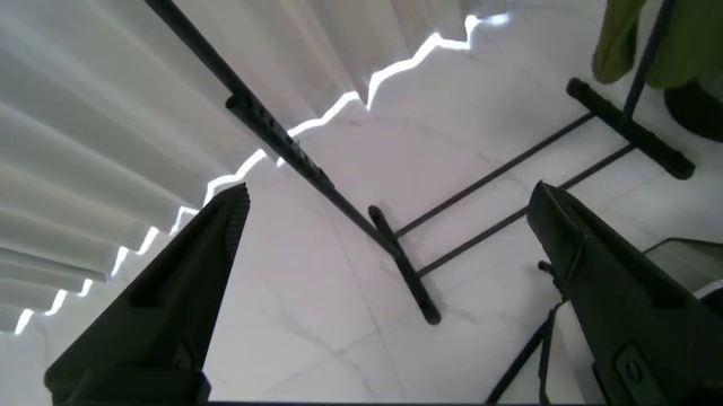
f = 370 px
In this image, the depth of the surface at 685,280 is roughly 24 in.
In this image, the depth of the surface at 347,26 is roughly 47 in.
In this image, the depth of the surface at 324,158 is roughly 54 in.
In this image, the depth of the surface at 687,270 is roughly 24 in.
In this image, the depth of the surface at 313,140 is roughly 56 in.
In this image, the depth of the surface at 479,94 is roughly 48 in.
